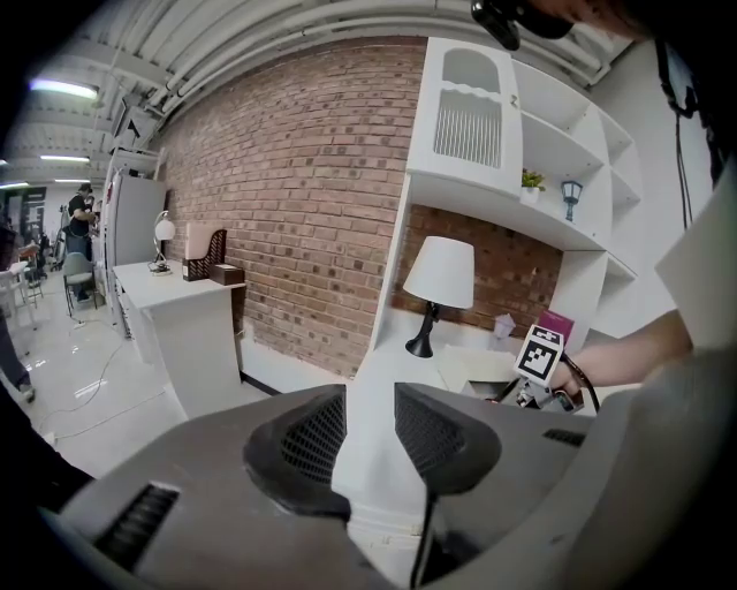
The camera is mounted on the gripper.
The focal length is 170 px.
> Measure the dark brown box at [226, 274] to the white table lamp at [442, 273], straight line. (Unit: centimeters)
105.5 centimeters or so.
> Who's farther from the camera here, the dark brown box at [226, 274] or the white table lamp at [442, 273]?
The dark brown box is farther.
